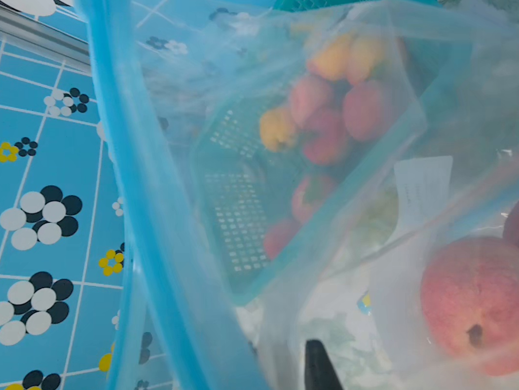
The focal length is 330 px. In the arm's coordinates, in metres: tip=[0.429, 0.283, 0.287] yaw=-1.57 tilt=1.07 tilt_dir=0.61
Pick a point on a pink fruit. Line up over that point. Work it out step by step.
Pink fruit: pixel (487, 292)
Spot straight below the gripper: (287, 357)
Gap right in the picture ≈ 0.014 m
Gap up in the picture ≈ 0.021 m
Picture right, in the arm's axes = (cos(yaw), sin(yaw)) = (cos(-1.57), sin(-1.57)) = (0.001, -1.000)
Picture up, in the arm's axes = (-sin(yaw), cos(yaw)) = (1.000, 0.001)
Move = gap right · picture right + gap up · picture up = 0.014 · (0.001, -1.000) + 0.021 · (1.000, 0.001) = (0.021, -0.014) m
Target = tip + move = (0.429, 0.283) + (0.021, -0.014) = (0.450, 0.269) m
Length of the move = √(0.021² + (-0.014)²) = 0.025 m
Lined up already (within 0.02 m)? 0.025 ≥ 0.02, so no
